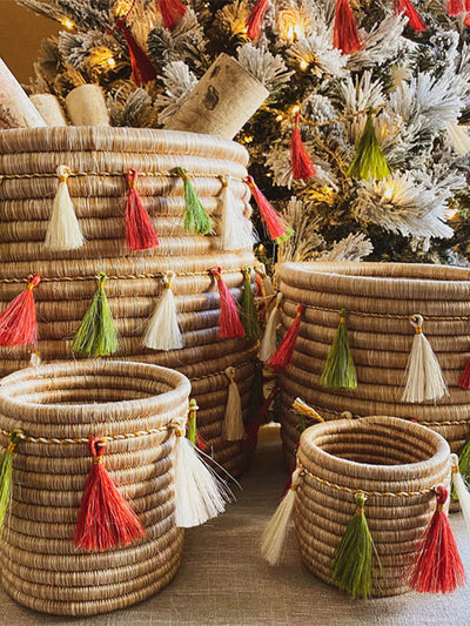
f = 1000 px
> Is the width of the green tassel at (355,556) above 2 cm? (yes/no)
Yes
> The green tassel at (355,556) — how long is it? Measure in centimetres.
8.2
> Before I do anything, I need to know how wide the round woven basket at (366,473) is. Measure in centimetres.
11.7
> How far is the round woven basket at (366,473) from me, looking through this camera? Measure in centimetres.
78.5
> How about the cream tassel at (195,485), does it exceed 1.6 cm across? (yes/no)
Yes
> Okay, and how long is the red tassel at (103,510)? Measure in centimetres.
8.1
